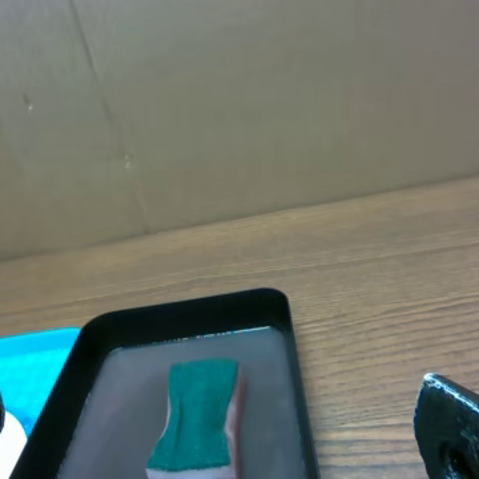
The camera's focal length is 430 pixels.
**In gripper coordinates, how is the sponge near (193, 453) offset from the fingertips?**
0.008m to the left, then 0.150m down, then 0.107m forward

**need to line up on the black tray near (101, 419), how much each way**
0.084m to the left, then 0.200m down

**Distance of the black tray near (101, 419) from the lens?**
About 0.339m

